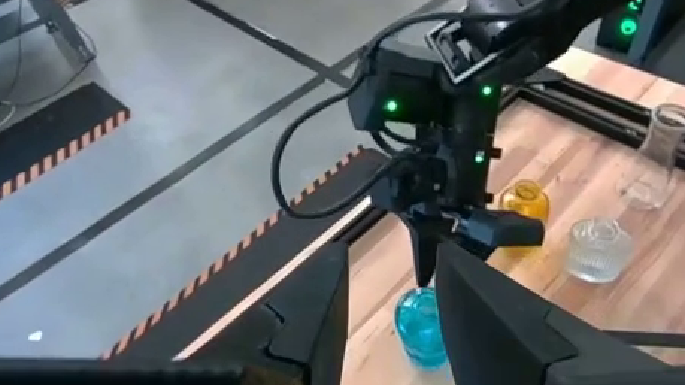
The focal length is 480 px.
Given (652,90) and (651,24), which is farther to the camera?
(651,24)

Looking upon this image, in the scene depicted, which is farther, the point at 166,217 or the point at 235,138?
the point at 235,138

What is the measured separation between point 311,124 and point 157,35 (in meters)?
1.403

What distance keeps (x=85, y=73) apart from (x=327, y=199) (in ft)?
5.924

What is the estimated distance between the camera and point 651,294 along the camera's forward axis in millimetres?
567

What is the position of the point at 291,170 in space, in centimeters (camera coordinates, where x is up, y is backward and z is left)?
(9.1, -202.9, 21.1)

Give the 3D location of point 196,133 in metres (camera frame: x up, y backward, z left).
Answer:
(0.277, -2.275, 0.684)

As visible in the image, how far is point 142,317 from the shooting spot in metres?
1.659

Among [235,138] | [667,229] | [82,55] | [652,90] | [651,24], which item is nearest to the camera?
[667,229]

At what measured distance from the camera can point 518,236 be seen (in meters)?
0.372

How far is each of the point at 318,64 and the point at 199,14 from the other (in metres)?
1.066

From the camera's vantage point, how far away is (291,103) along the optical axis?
233.8cm

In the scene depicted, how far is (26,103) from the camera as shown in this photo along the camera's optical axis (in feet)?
8.597

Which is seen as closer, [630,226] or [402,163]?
[402,163]

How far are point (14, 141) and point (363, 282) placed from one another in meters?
2.462

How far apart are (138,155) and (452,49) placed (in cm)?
211.2

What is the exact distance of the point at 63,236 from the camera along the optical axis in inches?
77.06

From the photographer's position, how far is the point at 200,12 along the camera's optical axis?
10.052 ft

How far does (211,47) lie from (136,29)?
0.627 metres

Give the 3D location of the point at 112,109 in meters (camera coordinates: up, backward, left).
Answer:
(0.425, -2.482, 1.175)

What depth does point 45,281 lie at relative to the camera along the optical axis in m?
1.820

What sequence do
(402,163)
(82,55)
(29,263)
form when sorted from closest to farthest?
(402,163), (29,263), (82,55)

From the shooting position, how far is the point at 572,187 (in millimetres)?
686
